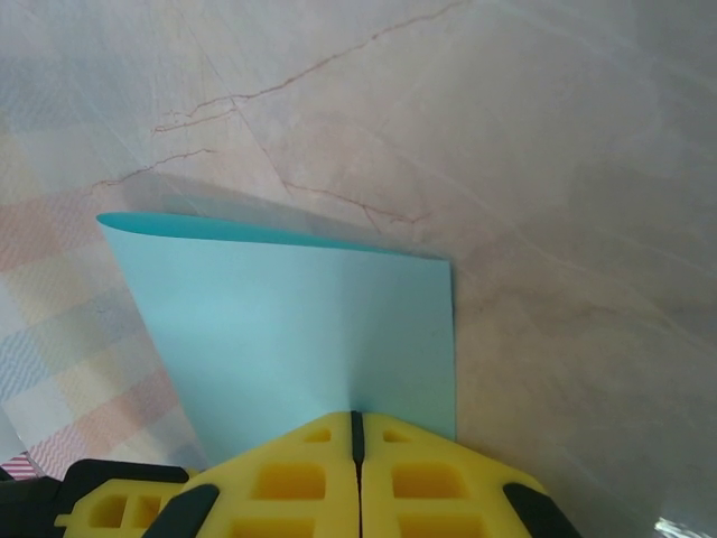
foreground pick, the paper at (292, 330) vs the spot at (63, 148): The paper at (292, 330)
